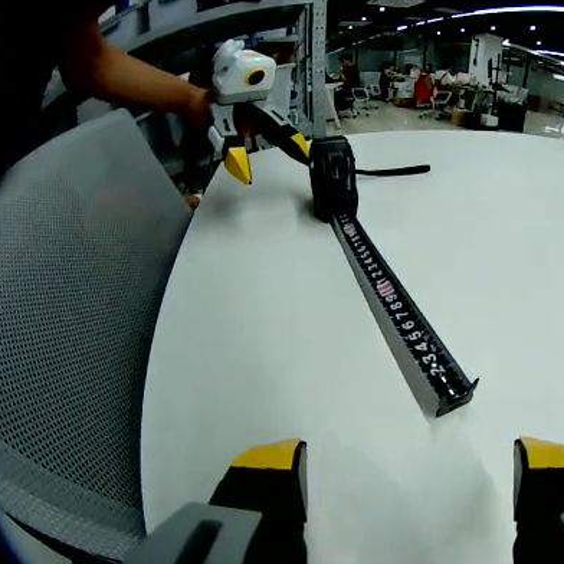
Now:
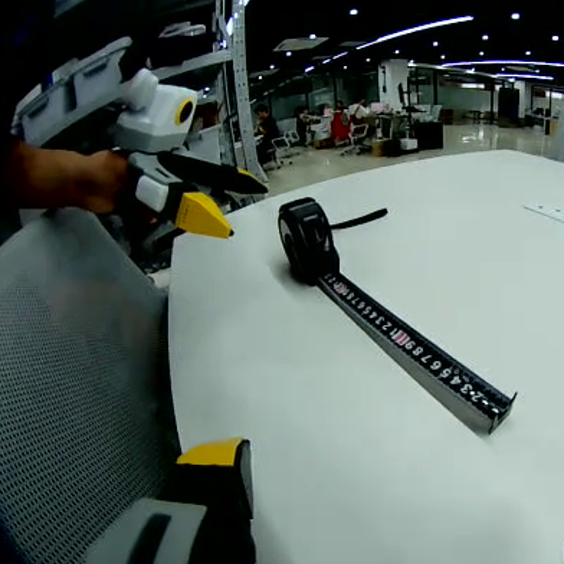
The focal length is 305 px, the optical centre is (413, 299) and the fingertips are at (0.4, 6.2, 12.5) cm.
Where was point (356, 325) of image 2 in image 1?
[349, 267]
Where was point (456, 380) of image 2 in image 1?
[423, 346]
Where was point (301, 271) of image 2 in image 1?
[318, 205]
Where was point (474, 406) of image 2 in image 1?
[428, 380]
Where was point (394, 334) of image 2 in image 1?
[381, 284]
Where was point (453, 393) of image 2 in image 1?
[413, 360]
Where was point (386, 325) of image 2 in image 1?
[376, 273]
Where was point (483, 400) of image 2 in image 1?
[441, 377]
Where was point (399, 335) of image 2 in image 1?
[384, 286]
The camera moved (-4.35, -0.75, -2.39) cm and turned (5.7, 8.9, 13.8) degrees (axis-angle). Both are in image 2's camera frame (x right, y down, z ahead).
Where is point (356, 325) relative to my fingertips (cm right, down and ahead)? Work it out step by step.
Match in image 1: (349, 267)
Lens distortion: small
Without the rotation = (349, 267) rotated by (-5.7, -8.9, -13.8) degrees = (296, 319)
Disparity in x = 296 − 356 = -60 px
Pixels from centre = 296 − 413 = -117 px
Depth = (focal length × move right − pixels from centre × move ahead) ÷ disparity = (305 × (-4.35) − (-117) × (-2.39)) ÷ (-60) = (-1326.75 − 279.63) ÷ (-60) = -1606.38 ÷ (-60) = 26.8 cm
Right of the camera = (x − centre x) × depth ÷ focal length = (356 − 413) × 26.8 ÷ 305 = -5.0 cm
Down from the camera = (y − centre y) × depth ÷ focal length = (325 − 299) × 26.8 ÷ 305 = 2.3 cm
Offset = (right, down, depth) − fingertips = (-5.0, 2.3, 26.8) − (0.4, 6.2, 12.5) = (-5.4, -3.9, 14.3) cm
Would the fingertips close on that exact spot? no
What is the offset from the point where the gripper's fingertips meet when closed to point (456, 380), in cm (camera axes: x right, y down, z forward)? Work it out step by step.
Match in image 1: (423, 346)
Lens distortion: small
Without the rotation = (423, 346) rotated by (-5.7, -8.9, -13.8) degrees = (391, 380)
Disparity in x = 391 − 456 = -65 px
Pixels from centre = 391 − 413 = -22 px
Depth = (focal length × move right − pixels from centre × move ahead) ÷ disparity = (305 × (-4.35) − (-22) × (-2.39)) ÷ (-65) = (-1326.75 − 52.58) ÷ (-65) = -1379.33 ÷ (-65) = 21.2 cm
Right of the camera ≈ 3.1 cm
Down from the camera ≈ 5.9 cm
Offset = (right, down, depth) − fingertips = (3.1, 5.9, 21.2) − (0.4, 6.2, 12.5) = (2.7, -0.3, 8.7) cm
Would the fingertips close on that exact spot? no
